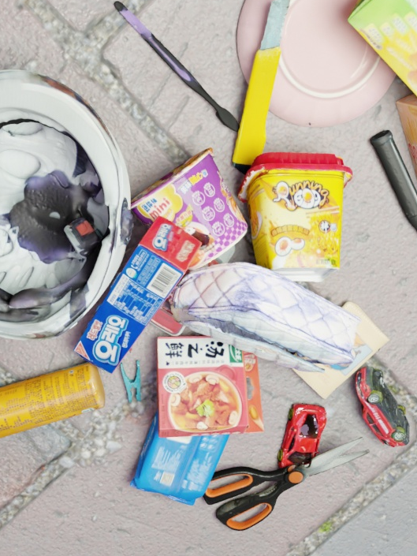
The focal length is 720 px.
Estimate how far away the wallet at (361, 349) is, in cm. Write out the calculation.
Edges: (303, 381), (370, 318)
Actual size parallel to the image plane ~ 11.6 cm
Apparent size = sqrt((370 - 303)**2 + (381 - 318)**2) = 92 px
Distance = focal length * actual size / apparent size = 720 * 11.6 / 92 = 90.8 cm
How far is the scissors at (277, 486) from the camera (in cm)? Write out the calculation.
Edges: (225, 525), (360, 439)
Actual size parallel to the image plane ~ 20.9 cm
Apparent size = sqrt((360 - 225)**2 + (525 - 439)**2) = 160 px
Distance = focal length * actual size / apparent size = 720 * 20.9 / 160 = 94.0 cm
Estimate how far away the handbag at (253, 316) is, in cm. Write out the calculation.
Edges: (175, 288), (354, 358)
Actual size parallel to the image plane ~ 21.5 cm
Apparent size = sqrt((354 - 175)**2 + (358 - 288)**2) = 192 px
Distance = focal length * actual size / apparent size = 720 * 21.5 / 192 = 80.6 cm
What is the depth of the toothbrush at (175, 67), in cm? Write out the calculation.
Edges: (114, 3), (238, 129)
Actual size parallel to the image plane ~ 19.4 cm
Apparent size = sqrt((238 - 114)**2 + (129 - 3)**2) = 177 px
Distance = focal length * actual size / apparent size = 720 * 19.4 / 177 = 78.9 cm
